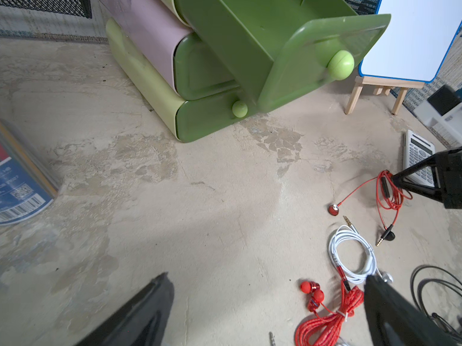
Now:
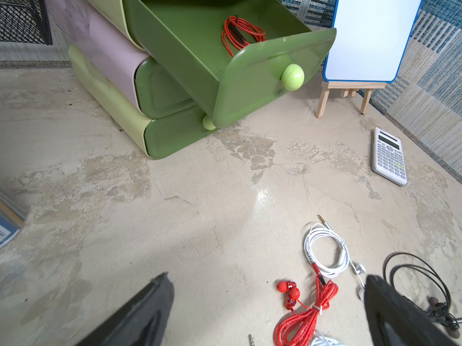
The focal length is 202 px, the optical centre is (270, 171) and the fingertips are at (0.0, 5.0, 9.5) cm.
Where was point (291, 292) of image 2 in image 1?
[315, 294]
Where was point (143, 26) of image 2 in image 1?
out of view
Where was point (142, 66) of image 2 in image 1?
[183, 43]
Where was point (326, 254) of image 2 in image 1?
[351, 259]
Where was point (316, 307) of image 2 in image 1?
[340, 313]
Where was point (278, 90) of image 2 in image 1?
[320, 79]
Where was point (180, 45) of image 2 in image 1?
[232, 18]
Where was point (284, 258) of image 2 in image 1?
[308, 258]
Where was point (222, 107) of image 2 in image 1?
[269, 90]
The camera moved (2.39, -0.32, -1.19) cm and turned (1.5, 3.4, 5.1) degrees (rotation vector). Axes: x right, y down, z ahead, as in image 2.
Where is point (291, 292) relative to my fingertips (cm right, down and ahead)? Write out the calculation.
Match in image 1: (315, 294)
Lens distortion: small
Corrected for the turn = (315, 294) rotated by (-1.5, -3.4, -5.1) degrees = (314, 296)
Parallax in x = 314 − 291 = 23 px
Pixels from centre = 314 − 270 = 44 px
Depth = (focal length × move right − pixels from centre × move ahead) / parallax = (202 × 2.39 − 44 × (-1.19)) / 23 = (482.78 − (-52.36)) / 23 = 535.14 / 23 = 23.3 cm
Right of the camera ≈ 2.4 cm
Down from the camera ≈ 13.2 cm
Offset = (right, down, depth) − fingertips = (2.4, 13.2, 23.3) − (0.0, 5.0, 9.5) = (2.4, 8.2, 13.8) cm
Between the fingers? no
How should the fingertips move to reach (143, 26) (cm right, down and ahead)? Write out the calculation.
Match in image 1: out of view, so can't triangulate
Depth ≈ 16.0 cm
Right of the camera ≈ -10.1 cm
Down from the camera ≈ -10.8 cm
Offset = (right, down, depth) − fingertips = (-10.1, -10.8, 16.0) − (0.0, 5.0, 9.5) = (-10.1, -15.8, 6.5) cm
Between the fingers? no
